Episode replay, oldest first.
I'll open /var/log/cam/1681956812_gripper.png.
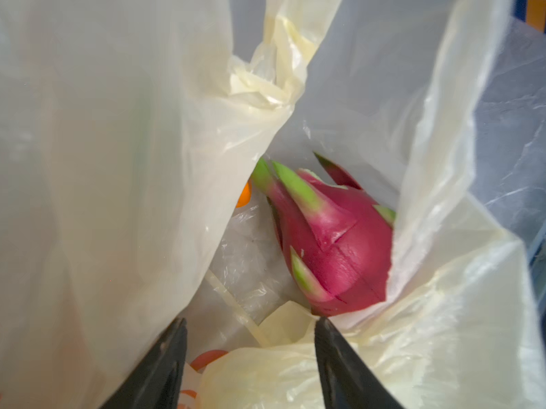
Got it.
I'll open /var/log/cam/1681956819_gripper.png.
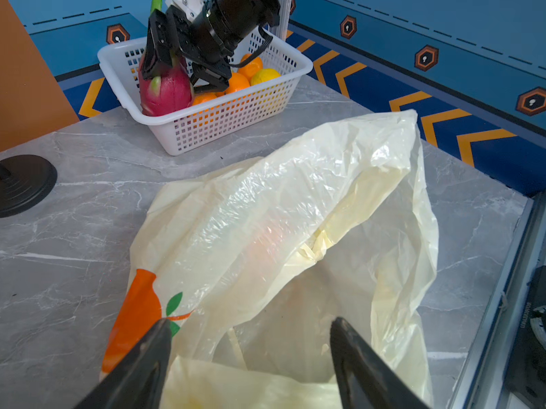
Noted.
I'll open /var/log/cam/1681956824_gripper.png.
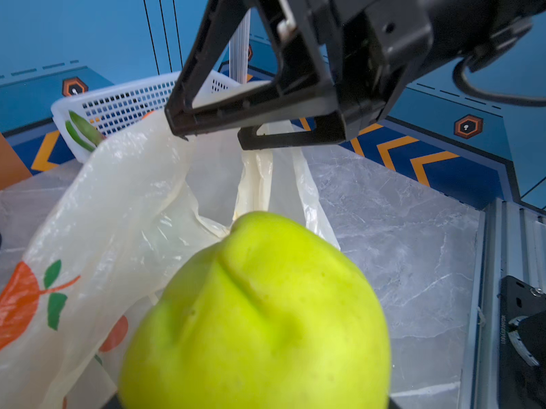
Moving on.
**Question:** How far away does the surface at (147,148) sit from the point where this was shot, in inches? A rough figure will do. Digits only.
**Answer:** 7

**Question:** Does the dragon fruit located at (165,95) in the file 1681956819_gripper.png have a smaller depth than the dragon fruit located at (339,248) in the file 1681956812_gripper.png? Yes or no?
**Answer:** no

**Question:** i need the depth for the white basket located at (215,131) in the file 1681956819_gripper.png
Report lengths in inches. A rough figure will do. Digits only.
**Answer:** 17

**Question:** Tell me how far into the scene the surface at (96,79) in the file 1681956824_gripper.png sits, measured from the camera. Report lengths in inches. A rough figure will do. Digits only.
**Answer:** 17

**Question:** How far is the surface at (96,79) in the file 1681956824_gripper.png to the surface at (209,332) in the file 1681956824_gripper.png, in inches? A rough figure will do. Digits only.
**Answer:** 23

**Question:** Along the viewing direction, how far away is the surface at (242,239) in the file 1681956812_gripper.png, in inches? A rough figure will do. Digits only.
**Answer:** 9

